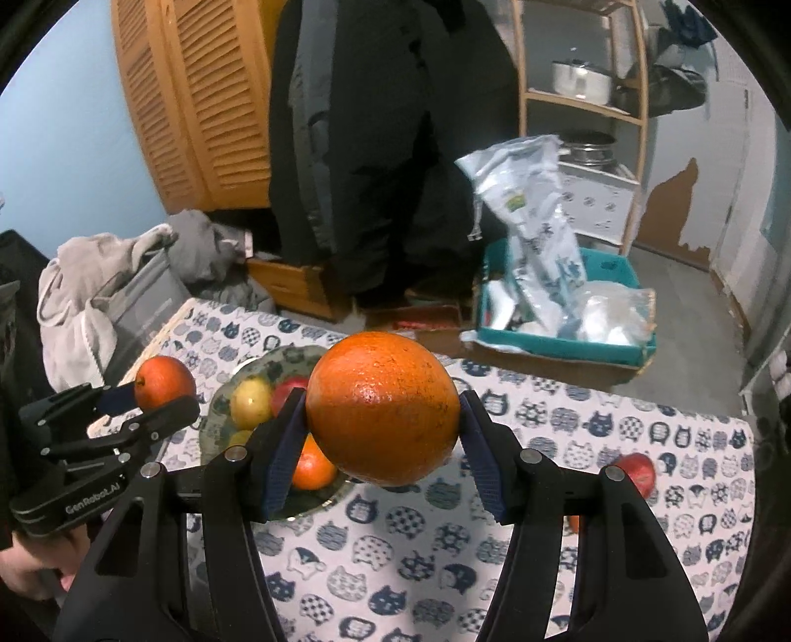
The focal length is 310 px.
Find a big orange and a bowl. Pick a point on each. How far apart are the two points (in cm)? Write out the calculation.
Big orange: at (383, 409), depth ≈ 9.6 cm
Bowl: at (286, 362), depth ≈ 45.3 cm
Offset in the image plane ≈ 15.2 cm
Depth offset = 45.3 - 9.6 = 35.7 cm
Total distance = √(offset in the image plane² + depth offset²) = √(15.2² + 35.7²) = 38.8 cm
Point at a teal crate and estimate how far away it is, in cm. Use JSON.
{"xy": [602, 266], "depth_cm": 55.8}
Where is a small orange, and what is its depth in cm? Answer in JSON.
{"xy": [314, 473], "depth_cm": 29.0}
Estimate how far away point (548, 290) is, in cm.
48.8
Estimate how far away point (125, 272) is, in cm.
56.1
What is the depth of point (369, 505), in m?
0.283
